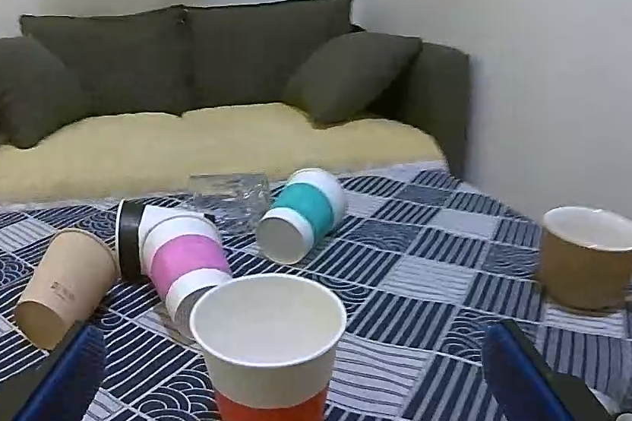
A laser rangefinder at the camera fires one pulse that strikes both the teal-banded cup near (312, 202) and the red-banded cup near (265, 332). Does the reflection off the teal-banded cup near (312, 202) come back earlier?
No.

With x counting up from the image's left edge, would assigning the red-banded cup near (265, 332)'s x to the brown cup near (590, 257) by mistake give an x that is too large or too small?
Too small.

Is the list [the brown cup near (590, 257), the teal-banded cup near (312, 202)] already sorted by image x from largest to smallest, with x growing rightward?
Yes.

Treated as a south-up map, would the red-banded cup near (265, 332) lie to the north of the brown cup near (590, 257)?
Yes.

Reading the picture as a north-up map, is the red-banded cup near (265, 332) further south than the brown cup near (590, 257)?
Yes.

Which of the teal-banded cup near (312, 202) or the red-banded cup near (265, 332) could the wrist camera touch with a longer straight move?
The teal-banded cup.

